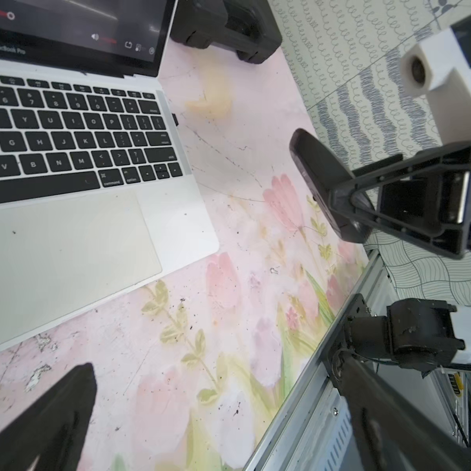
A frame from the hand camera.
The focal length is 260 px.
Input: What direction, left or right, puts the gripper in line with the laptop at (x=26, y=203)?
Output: left
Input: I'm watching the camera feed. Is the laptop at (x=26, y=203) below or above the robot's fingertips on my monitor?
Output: above
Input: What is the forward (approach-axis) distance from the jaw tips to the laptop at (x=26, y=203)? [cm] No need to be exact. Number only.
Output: 13
